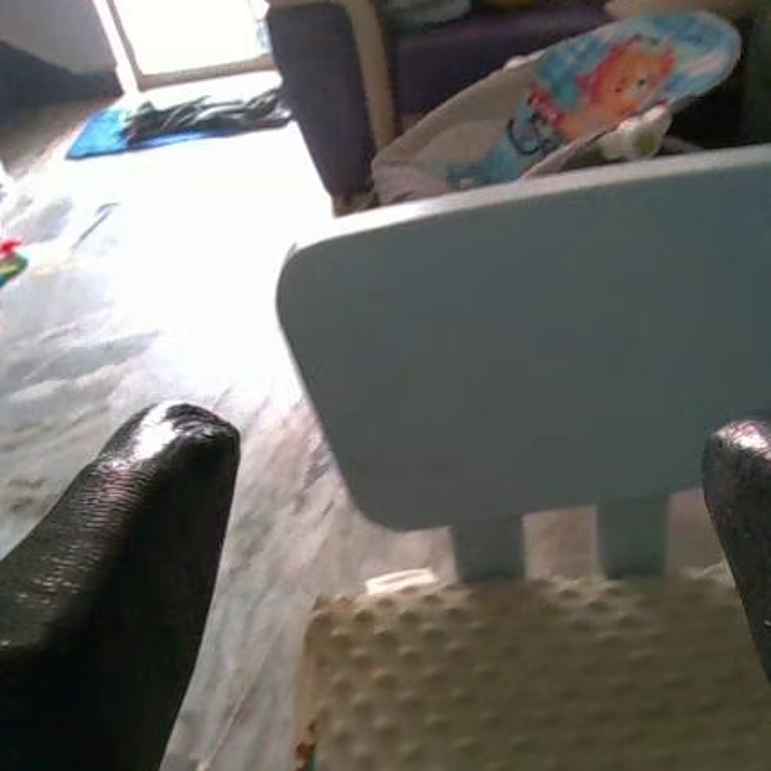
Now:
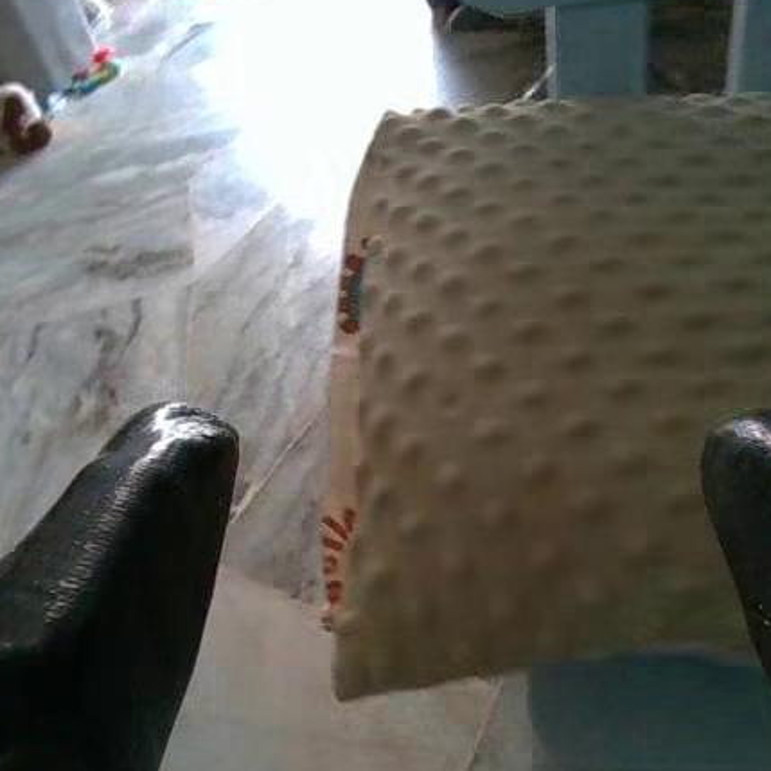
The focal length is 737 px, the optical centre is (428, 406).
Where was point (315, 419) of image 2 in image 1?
[255, 680]
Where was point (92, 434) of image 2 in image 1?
hidden
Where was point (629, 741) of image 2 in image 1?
out of view
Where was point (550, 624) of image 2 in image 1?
out of view
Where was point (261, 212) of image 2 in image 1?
hidden
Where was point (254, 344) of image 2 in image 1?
hidden
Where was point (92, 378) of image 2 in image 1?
hidden
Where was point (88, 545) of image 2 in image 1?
on the gripper
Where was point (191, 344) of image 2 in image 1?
hidden
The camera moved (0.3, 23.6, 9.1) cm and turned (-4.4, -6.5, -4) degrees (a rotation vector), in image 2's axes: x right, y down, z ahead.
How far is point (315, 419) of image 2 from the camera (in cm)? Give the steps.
Same point in image 1: (255, 680)
Lens distortion: small
Without the rotation = (255, 680) rotated by (4.4, 6.5, 4) degrees = (329, 603)
Disparity in y = 603 - 419 = 184 px
Pixels from centre = 603 - 406 = 197 px
Depth = (focal length * move down - pixels from centre * move ahead) / disparity = (737 * 23.6 - 197 * 9.1) / 184 = (17393.2 - 1792.7) / 184 = 15600.5 / 184 = 84.8 cm
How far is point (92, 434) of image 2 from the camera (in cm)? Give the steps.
Same point in image 1: hidden, so can't triangulate
Depth by eye ~ 88.2 cm
